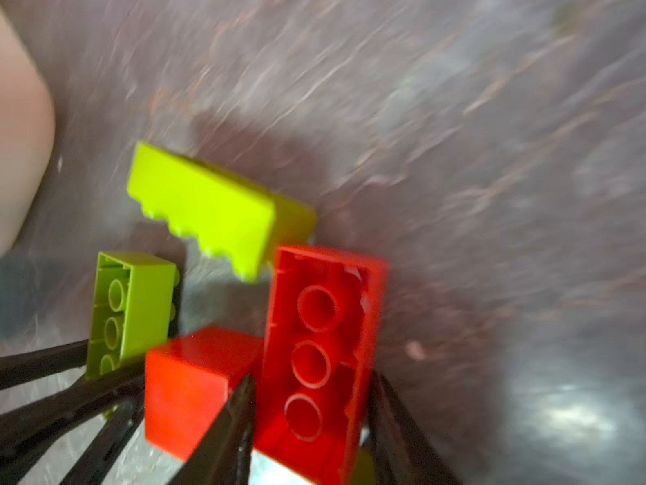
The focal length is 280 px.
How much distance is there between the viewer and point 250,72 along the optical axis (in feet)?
0.37

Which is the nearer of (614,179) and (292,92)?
(614,179)

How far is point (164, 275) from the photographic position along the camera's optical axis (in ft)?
0.40

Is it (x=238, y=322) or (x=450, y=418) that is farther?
(x=238, y=322)

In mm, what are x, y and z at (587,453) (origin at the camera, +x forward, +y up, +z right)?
(78, -52, 70)

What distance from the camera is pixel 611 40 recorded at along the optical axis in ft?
0.24

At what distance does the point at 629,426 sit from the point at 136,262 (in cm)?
16.6

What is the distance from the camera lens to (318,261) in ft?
0.30

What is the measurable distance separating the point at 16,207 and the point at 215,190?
0.614 feet

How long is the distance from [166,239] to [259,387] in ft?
0.29

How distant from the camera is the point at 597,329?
0.252ft

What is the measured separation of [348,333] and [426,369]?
2.8 cm

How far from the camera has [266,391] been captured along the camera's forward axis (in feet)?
0.29

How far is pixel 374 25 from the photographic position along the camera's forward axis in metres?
0.10

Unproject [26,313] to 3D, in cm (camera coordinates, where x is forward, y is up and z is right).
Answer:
(19.2, -4.9, -21.9)

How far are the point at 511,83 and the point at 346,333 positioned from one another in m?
0.09

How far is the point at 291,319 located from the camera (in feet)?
0.30

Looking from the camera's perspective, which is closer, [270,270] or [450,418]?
[450,418]

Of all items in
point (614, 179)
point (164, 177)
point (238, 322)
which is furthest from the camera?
point (238, 322)

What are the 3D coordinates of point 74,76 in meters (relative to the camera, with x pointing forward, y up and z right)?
(0.162, 0.097, -0.156)

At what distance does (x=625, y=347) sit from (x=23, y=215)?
302 millimetres

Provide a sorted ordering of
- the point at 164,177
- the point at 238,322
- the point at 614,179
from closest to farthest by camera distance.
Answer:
the point at 614,179 < the point at 164,177 < the point at 238,322

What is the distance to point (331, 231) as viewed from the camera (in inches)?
4.06
